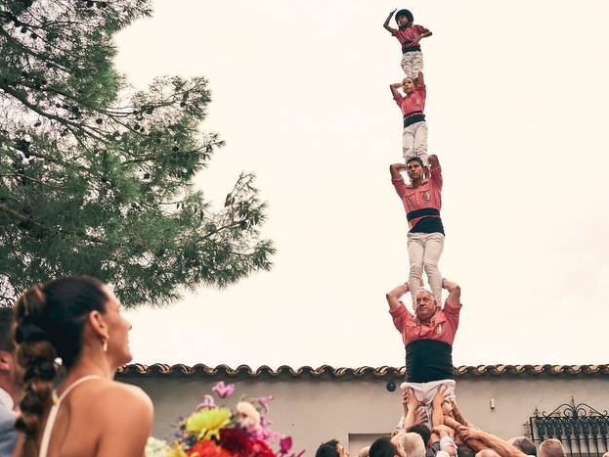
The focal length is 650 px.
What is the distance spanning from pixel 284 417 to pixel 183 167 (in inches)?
164

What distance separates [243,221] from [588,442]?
5804 millimetres

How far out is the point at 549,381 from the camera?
932 cm

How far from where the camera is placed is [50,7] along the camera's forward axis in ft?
23.1

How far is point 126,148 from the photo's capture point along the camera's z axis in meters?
7.13

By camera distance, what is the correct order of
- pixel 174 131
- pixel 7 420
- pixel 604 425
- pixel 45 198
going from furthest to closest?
pixel 604 425 > pixel 174 131 > pixel 45 198 > pixel 7 420

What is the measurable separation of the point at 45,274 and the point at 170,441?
477cm

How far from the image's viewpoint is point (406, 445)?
4.15 metres

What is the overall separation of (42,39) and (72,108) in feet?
2.33

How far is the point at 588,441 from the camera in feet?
28.7

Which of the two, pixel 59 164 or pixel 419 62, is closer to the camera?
pixel 59 164

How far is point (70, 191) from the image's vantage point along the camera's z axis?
6.24 m

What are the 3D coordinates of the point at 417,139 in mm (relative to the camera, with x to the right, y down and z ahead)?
(1491, -1164, 8423)

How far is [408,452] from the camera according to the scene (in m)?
4.13

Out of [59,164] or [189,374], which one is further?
[189,374]

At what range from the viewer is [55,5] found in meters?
7.06

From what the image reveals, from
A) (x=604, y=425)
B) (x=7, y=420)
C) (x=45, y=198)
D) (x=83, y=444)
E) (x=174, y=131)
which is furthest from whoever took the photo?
(x=604, y=425)

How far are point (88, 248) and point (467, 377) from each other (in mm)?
5785

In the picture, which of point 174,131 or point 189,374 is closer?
point 174,131

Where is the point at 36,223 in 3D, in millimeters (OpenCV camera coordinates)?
(-2406, -38, 6069)

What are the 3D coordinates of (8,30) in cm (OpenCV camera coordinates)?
(-293, -195, 678)

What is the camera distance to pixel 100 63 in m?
7.13

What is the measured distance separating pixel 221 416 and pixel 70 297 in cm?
56
